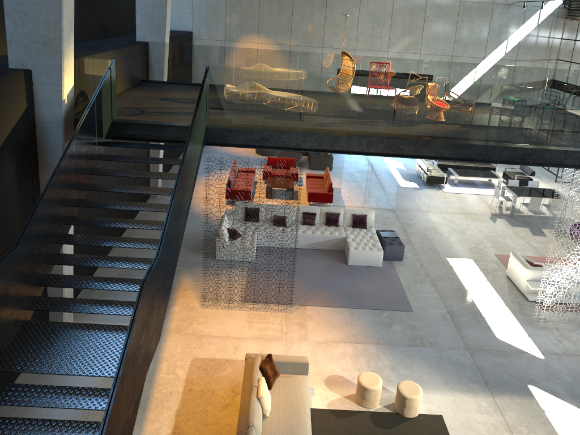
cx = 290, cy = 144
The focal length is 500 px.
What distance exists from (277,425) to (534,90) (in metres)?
17.6

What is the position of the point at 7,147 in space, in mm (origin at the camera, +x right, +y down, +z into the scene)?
(-4160, 39, 7323)

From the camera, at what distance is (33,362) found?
18.9ft

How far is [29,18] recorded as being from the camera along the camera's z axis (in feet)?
25.2

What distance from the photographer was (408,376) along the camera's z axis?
8.68 meters

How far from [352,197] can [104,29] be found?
9.48 meters

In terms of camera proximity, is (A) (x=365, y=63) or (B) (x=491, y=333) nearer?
(B) (x=491, y=333)

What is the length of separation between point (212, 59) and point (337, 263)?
20.4 meters

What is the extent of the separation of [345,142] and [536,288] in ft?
19.2

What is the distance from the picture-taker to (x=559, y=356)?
949cm

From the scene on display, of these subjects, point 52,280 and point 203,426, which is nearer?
point 52,280

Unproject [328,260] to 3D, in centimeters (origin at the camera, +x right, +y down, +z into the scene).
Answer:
(98, 292, 1252)

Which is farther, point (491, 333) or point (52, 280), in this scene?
point (491, 333)

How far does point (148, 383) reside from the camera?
8.13 m

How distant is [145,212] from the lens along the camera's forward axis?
14.6 metres

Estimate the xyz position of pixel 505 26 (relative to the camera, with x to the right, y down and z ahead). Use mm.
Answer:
(9175, -5047, 21160)

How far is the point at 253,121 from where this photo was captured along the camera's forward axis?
16.3 m

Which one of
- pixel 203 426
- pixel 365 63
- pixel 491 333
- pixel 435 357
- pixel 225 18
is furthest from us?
pixel 365 63

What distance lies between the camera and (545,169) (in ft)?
71.9

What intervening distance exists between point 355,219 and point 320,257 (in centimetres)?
158

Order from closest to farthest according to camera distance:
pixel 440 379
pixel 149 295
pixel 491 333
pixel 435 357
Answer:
1. pixel 149 295
2. pixel 440 379
3. pixel 435 357
4. pixel 491 333

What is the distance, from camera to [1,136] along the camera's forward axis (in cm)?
714

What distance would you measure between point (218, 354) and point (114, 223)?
10.5 feet
